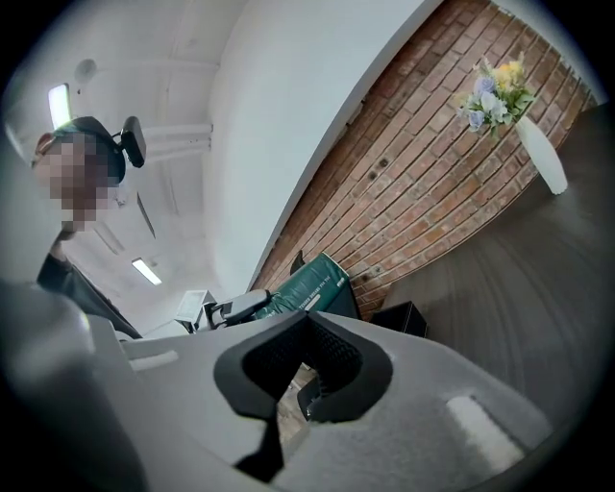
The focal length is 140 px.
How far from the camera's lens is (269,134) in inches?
25.35

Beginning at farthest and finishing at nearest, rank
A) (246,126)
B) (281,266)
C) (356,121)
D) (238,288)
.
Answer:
(238,288) → (281,266) → (246,126) → (356,121)

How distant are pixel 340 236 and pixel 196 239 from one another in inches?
116.42

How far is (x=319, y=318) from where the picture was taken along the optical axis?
94mm

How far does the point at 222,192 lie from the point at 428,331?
1.690 metres

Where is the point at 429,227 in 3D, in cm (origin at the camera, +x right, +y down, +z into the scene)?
(46.6, -6.1, 46.7)

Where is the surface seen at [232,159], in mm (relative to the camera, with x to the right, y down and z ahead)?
(-600, -652, 971)

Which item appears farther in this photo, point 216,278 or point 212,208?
point 216,278

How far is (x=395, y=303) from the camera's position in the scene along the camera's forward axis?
475 millimetres

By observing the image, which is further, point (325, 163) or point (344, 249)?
point (344, 249)

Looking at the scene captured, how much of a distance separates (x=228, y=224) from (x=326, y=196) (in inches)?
46.44

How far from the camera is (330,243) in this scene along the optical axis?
824mm

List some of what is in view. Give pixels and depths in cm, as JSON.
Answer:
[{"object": "black container", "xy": [402, 317], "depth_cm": 29.6}]

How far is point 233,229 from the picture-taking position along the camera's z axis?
1352 millimetres

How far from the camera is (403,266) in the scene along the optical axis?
0.586 metres

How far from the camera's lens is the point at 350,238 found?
726 mm

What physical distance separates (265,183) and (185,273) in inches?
141.36

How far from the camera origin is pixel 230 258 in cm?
181.4
